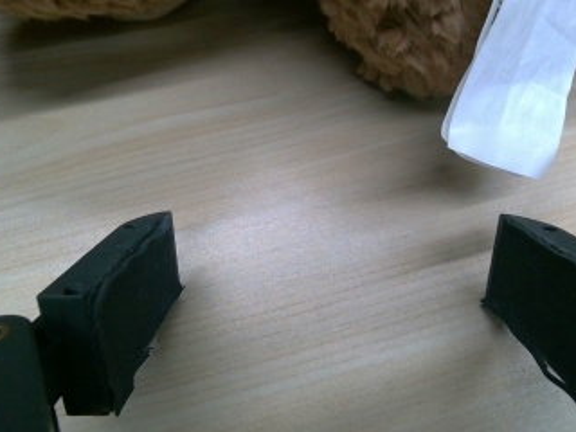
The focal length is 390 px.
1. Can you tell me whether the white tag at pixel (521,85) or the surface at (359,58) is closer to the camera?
The white tag at pixel (521,85).
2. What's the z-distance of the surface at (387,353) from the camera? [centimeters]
9.5 centimeters.
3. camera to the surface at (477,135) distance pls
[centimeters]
9.5 centimeters.
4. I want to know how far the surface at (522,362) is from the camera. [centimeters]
9.3 centimeters.
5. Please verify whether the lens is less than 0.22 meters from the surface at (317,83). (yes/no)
Yes.
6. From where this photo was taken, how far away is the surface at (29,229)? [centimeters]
11.4 centimeters.
